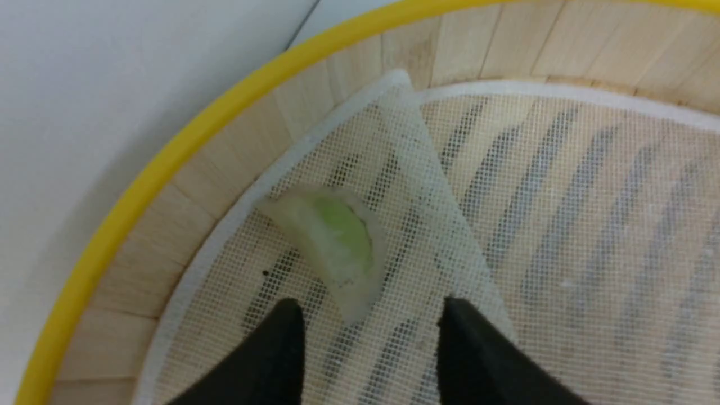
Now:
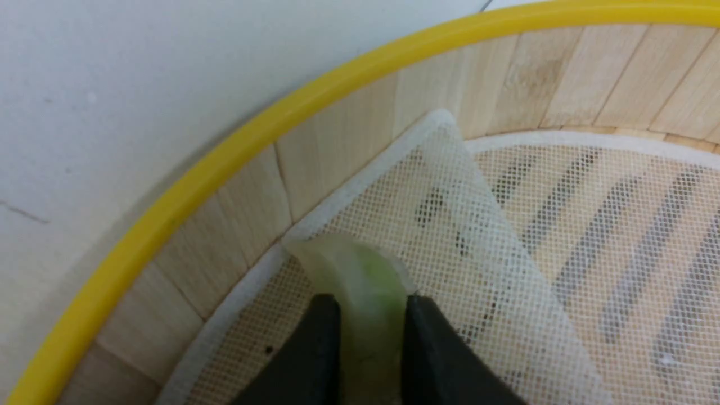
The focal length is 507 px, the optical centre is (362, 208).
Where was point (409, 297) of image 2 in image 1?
on the gripper
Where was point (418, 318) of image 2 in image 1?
on the gripper
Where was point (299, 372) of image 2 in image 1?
on the gripper
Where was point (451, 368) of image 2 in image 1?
on the gripper
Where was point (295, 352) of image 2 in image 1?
on the gripper
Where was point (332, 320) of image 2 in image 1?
on the gripper
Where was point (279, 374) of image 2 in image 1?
on the gripper
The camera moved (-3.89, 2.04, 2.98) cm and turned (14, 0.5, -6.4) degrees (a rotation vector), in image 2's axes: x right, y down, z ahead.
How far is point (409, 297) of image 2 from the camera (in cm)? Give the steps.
Match in image 1: it moves with the camera, so can't triangulate
Depth by eye ≈ 11.5 cm
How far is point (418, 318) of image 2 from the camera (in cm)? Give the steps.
Match in image 1: it moves with the camera, so can't triangulate
Depth by eye ≈ 10.1 cm
